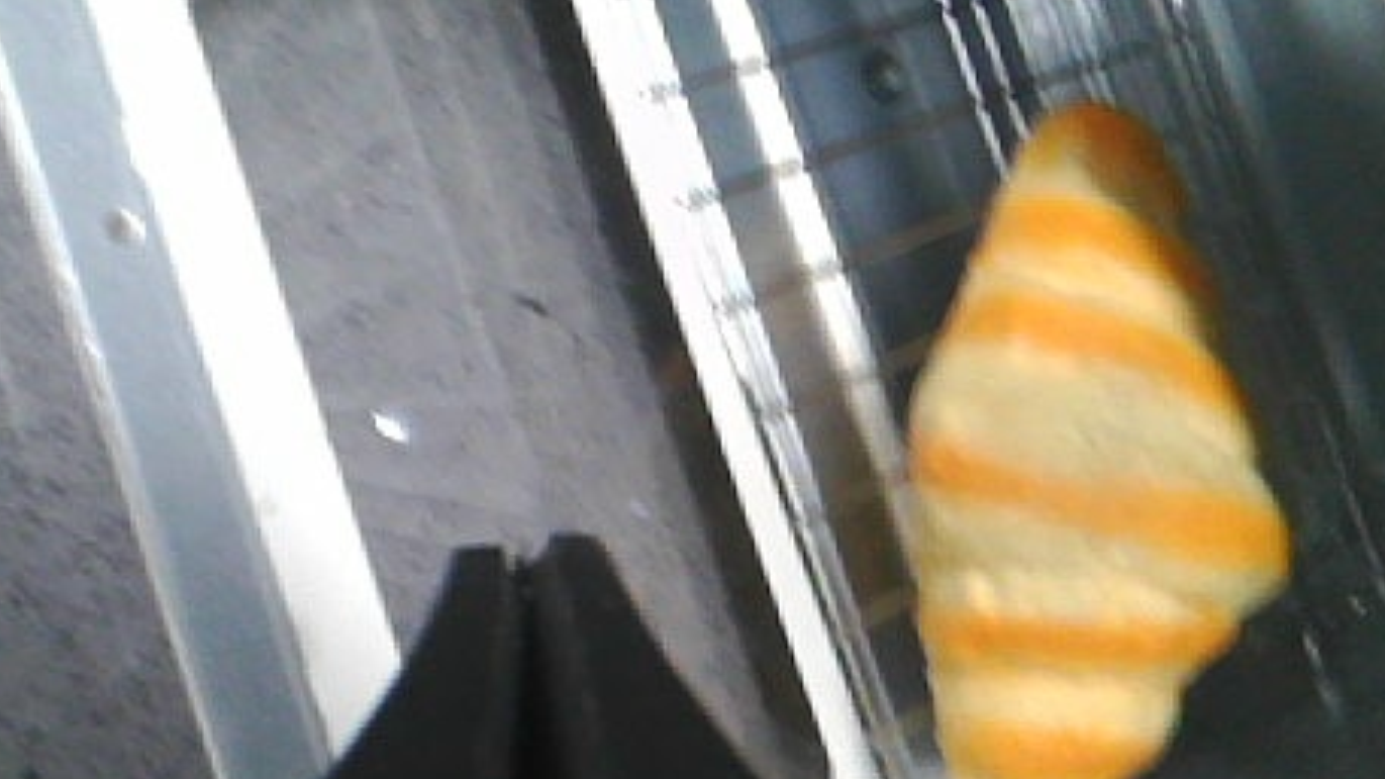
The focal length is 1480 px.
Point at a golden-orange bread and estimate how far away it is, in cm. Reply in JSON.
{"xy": [1095, 541], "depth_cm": 27.3}
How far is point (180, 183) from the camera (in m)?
0.288
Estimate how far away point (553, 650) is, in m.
0.094
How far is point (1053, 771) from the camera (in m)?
0.280
